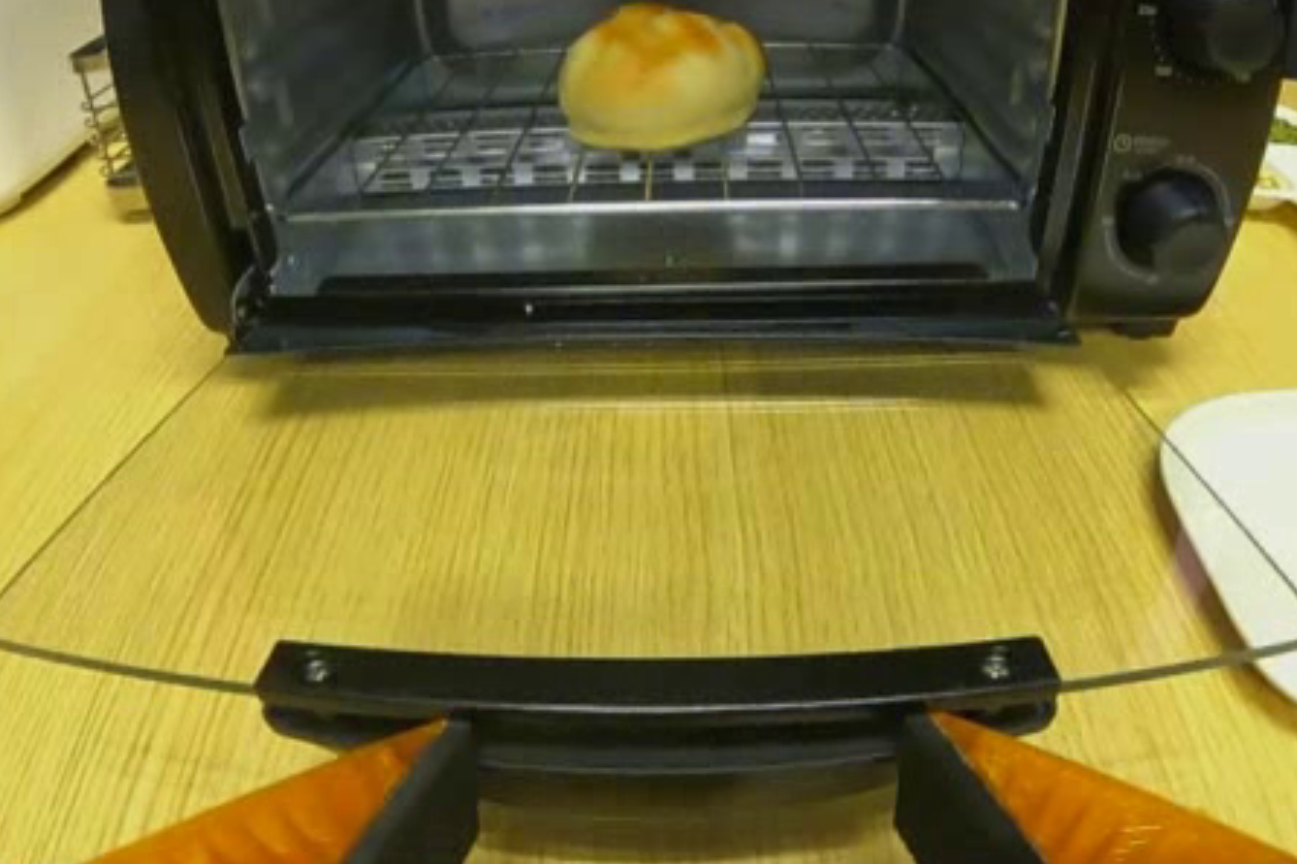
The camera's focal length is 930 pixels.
(1) From this vantage point, how far off is the round golden bun? Answer in meters.
Solution: 0.283 m, roughly.
(2) Teleop here, how wide is the round golden bun so I can set the jaws? Answer in meters.
Solution: Just about 0.067 m.
